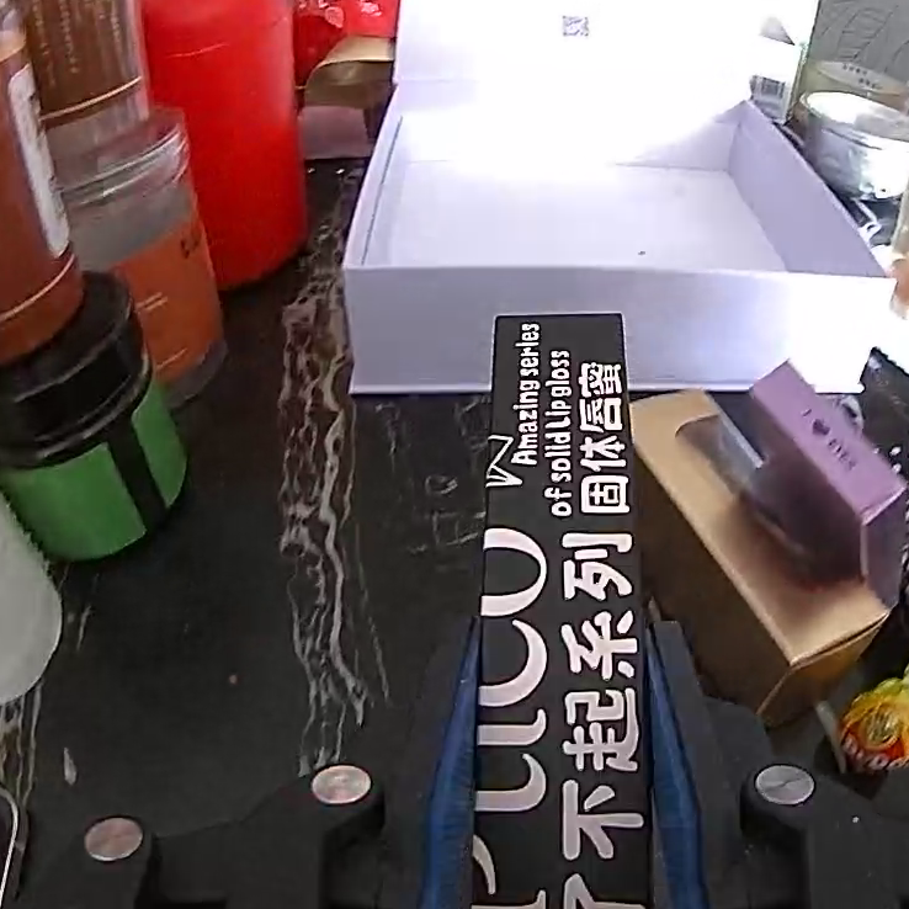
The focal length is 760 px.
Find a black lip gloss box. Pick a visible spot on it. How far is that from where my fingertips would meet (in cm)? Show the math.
Where the fingertips would meet: pixel (550, 641), depth ≈ 13.1 cm
Black lip gloss box: pixel (559, 737), depth ≈ 10.3 cm
Forward = object depth − fingertip depth = 10.3 − 13.1 = -2.8 cm
Right of the fingertips ≈ 0.1 cm
Down from the fingertips ≈ 0.7 cm
Straight-line distance = √(forward² + right² + down²) = √((-2.8)² + 0.1² + 0.7²) = 2.9 cm
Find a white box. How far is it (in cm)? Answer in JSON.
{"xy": [573, 142], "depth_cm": 45.4}
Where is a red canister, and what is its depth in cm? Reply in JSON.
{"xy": [218, 25], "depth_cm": 26.3}
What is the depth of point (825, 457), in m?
0.177
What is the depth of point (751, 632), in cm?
19.2
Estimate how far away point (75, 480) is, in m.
0.206
